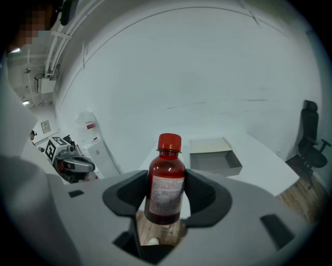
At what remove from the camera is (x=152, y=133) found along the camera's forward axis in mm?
704

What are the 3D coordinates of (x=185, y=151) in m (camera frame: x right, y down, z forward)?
(0.125, 0.130, 0.491)

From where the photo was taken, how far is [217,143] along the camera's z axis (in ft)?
1.261

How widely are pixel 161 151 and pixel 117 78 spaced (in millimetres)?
849

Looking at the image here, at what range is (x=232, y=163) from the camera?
0.285m

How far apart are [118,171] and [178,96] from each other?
51.56 inches

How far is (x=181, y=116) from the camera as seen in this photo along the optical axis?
60.6 cm

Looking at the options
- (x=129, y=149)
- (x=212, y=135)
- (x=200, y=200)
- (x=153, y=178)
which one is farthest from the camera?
(x=129, y=149)

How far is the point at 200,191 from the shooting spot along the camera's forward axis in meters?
0.066

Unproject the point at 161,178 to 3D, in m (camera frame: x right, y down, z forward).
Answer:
(-0.005, 0.055, 0.083)

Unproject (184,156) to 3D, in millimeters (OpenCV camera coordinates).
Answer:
(106, 148, 448)

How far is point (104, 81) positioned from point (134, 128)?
62.1 centimetres

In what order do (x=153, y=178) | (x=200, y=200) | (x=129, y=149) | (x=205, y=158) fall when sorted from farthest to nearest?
(x=129, y=149)
(x=205, y=158)
(x=153, y=178)
(x=200, y=200)

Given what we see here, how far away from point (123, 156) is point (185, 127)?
0.831 m

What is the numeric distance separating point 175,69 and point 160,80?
5.41 inches

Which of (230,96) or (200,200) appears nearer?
(200,200)

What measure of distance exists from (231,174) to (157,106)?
630 mm

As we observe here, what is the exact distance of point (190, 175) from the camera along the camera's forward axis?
0.283 feet

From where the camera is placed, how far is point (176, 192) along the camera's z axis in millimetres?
82

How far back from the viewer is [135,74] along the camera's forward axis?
55.3 cm

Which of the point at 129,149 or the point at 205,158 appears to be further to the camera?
the point at 129,149

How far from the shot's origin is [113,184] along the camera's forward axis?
0.176 ft

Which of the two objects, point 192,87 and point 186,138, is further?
point 186,138
